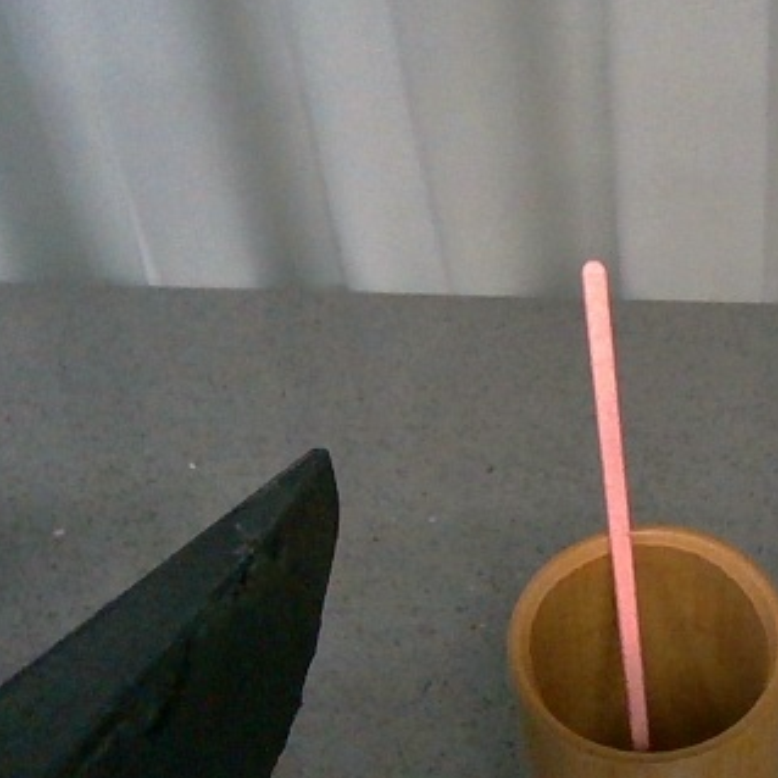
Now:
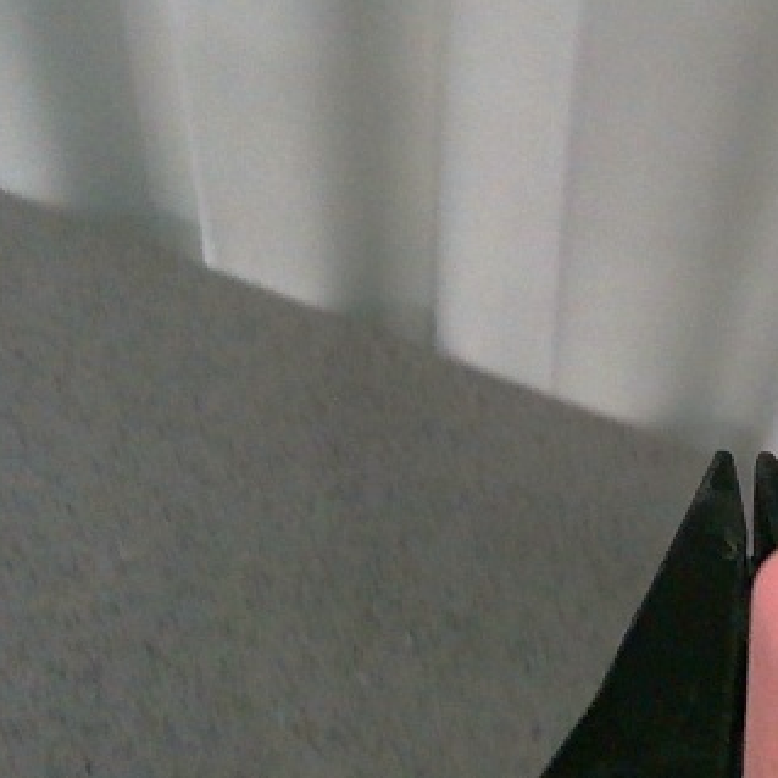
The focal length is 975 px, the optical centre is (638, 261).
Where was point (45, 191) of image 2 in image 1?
[1, 267]
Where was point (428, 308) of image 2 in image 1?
[338, 267]
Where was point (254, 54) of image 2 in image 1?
[156, 82]
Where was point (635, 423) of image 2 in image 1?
[520, 295]
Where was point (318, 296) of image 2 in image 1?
[248, 280]
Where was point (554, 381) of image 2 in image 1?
[449, 279]
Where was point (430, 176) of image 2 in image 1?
[312, 154]
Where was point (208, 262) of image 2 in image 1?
[153, 282]
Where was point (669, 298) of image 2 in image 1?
[512, 176]
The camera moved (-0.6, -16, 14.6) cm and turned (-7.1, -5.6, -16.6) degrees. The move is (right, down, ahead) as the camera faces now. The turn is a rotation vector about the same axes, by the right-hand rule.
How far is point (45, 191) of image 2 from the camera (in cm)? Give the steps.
Match in image 1: (1, 267)
Lens distortion: too large to triangulate
Estimated depth: about 58.0 cm
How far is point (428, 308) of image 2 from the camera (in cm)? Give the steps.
Match in image 1: (338, 267)
Lens distortion: small
With the camera's turn undone = (338, 267) rotated by (7.1, 5.6, 16.6) degrees = (463, 77)
Disparity in y = 77 - 308 = -231 px
Pixels from centre = 77 - 261 = -184 px
Depth = (focal length * move down - pixels from centre * move ahead) / disparity = (975 * (-16) - (-184) * 14.6) / (-231) = (-15600 - (-2686.4)) / (-231) = -12913.6 / (-231) = 55.9 cm
